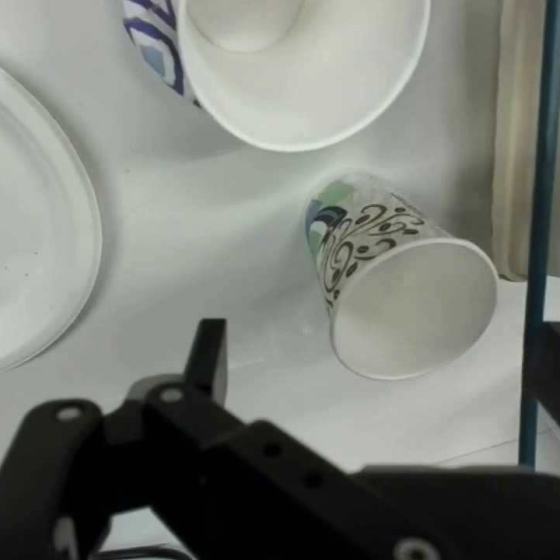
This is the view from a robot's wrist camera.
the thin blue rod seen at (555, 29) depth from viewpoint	25.0 centimetres
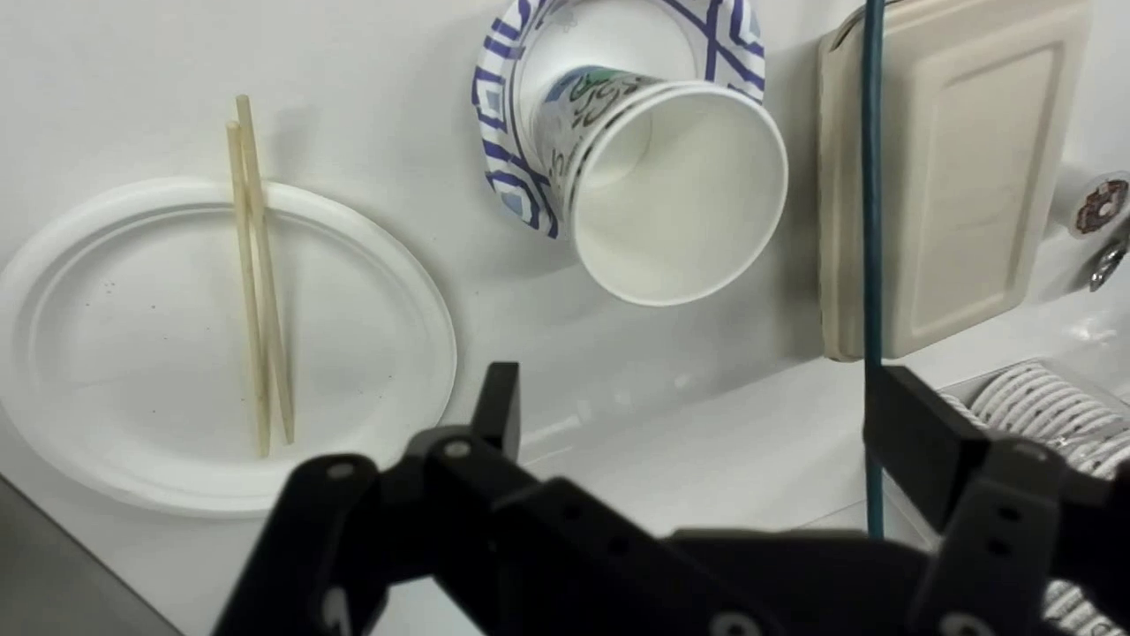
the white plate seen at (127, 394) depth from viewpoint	35.6 centimetres
